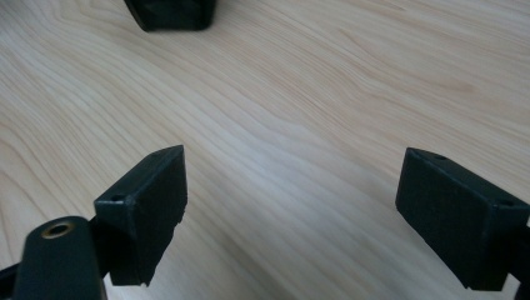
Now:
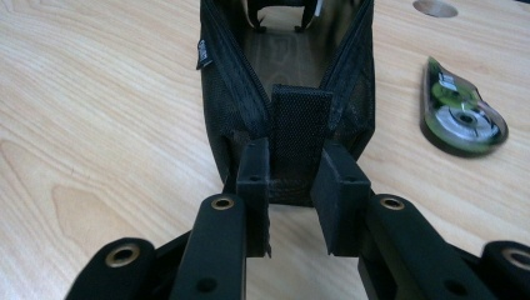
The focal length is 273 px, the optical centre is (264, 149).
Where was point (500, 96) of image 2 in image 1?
out of view
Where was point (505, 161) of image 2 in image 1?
out of view
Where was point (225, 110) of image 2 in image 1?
out of view
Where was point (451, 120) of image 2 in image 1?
out of view
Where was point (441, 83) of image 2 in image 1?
out of view
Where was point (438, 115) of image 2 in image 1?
out of view
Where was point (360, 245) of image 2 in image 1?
on the gripper
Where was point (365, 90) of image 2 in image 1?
moved
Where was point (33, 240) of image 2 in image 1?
out of view
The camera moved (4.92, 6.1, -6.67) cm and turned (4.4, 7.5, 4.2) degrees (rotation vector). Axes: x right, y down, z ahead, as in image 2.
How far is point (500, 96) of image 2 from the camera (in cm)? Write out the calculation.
In image 1: out of view, so can't triangulate
Depth by eye ≈ 21.7 cm
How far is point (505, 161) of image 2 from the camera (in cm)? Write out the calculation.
In image 1: out of view, so can't triangulate
Depth by eye ≈ 17.5 cm
